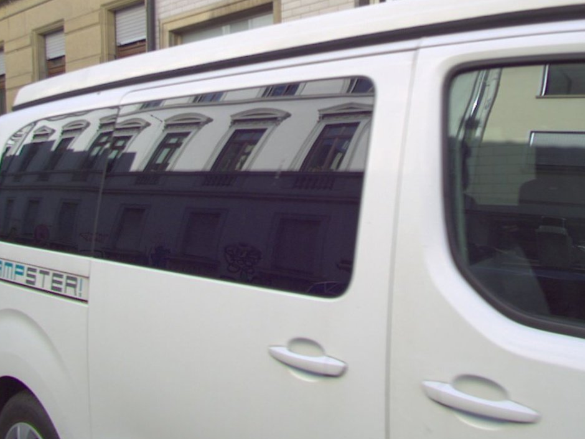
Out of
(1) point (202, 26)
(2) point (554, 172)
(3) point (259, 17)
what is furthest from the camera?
(1) point (202, 26)

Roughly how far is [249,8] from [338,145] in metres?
0.58

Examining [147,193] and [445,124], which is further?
[147,193]

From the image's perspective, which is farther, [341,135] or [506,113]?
[341,135]

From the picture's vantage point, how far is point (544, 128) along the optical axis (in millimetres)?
1264

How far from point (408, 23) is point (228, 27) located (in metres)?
0.56

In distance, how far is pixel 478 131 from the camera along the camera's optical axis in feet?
4.44

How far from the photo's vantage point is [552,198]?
1.25 metres

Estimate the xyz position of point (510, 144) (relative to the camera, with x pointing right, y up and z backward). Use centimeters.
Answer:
(47, 16, -132)

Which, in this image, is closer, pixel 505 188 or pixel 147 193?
pixel 505 188

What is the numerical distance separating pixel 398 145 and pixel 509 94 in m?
0.27

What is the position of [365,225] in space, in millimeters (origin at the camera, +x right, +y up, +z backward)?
(329, -22, -2798)

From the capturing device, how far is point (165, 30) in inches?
73.1

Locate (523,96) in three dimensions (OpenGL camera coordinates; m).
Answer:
(0.49, 0.26, -1.32)

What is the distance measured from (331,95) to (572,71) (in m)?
0.50

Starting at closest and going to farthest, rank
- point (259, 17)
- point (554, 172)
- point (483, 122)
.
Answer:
point (554, 172) → point (483, 122) → point (259, 17)

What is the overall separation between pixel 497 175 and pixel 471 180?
136 mm

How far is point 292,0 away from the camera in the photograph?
5.05 feet

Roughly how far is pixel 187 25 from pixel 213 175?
446 millimetres

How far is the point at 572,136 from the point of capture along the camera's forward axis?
4.13 feet

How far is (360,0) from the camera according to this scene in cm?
140

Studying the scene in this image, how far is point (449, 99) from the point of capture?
1392mm

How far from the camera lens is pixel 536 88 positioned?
132 cm
